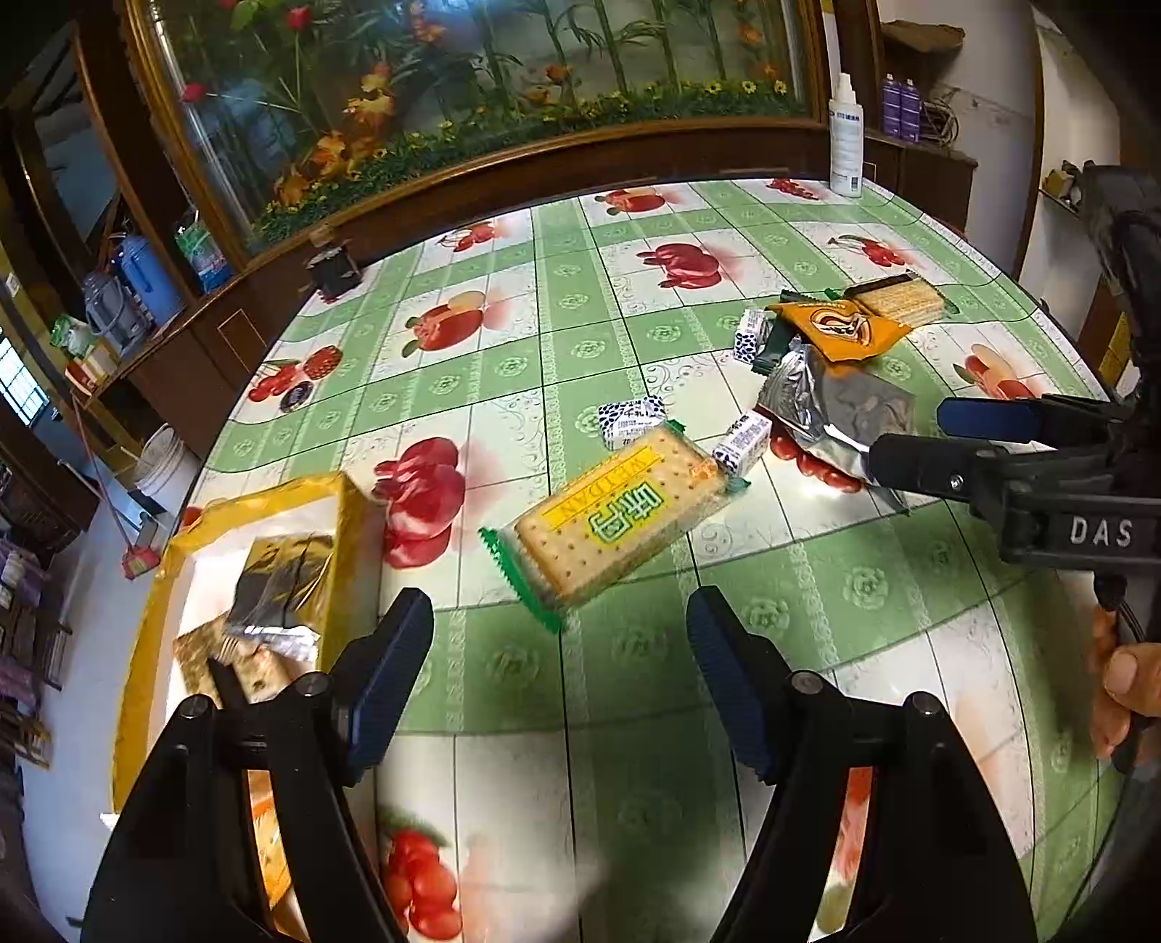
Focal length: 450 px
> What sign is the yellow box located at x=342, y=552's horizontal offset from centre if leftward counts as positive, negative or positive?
positive
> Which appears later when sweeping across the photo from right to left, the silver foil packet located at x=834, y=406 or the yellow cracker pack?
the yellow cracker pack
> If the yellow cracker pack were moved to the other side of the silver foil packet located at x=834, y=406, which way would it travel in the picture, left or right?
right
